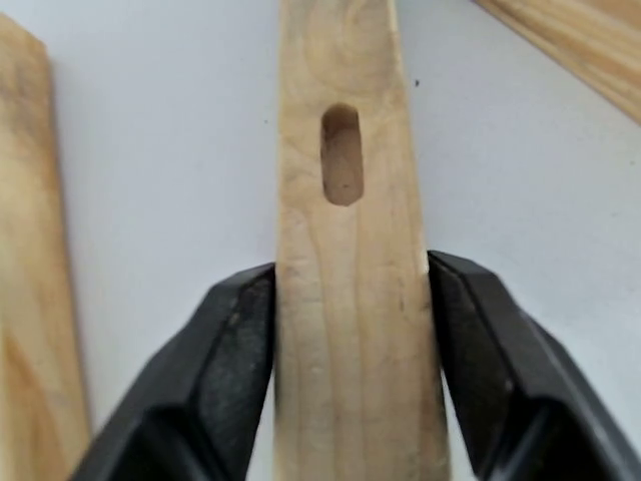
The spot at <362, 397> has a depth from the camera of 8 centimeters.
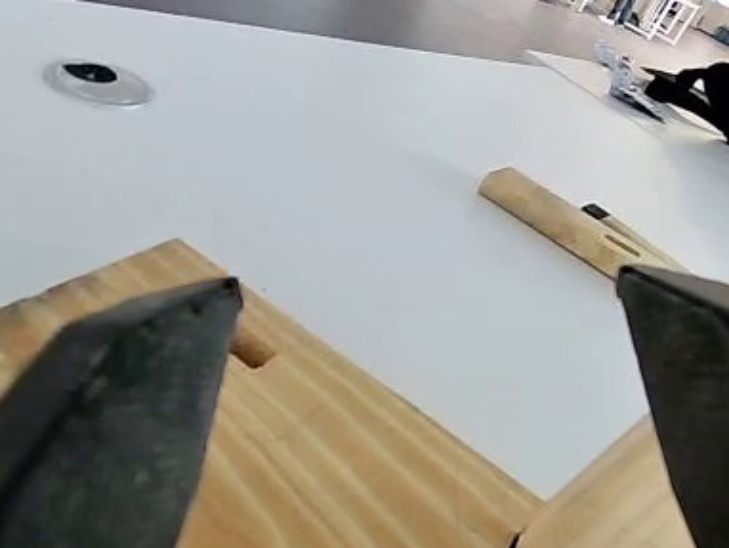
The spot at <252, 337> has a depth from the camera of 23 centimeters.
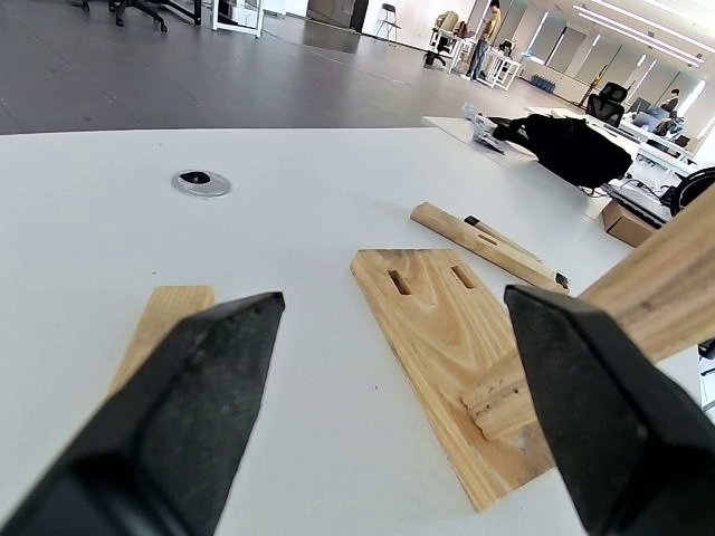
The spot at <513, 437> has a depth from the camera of 22 centimeters.
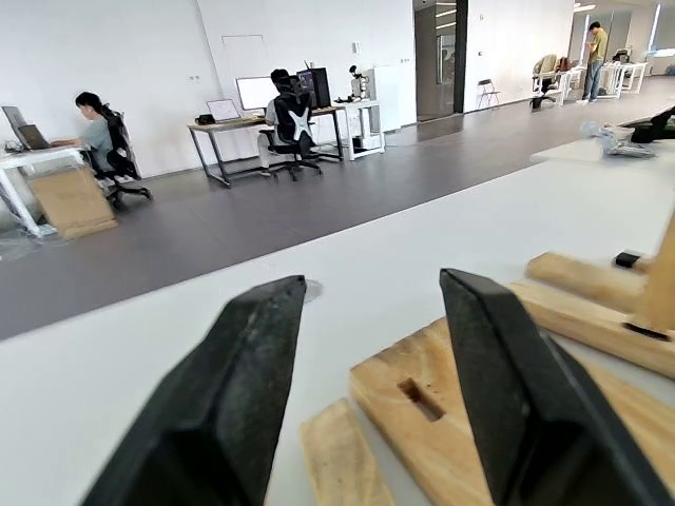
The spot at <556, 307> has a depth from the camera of 26 centimeters.
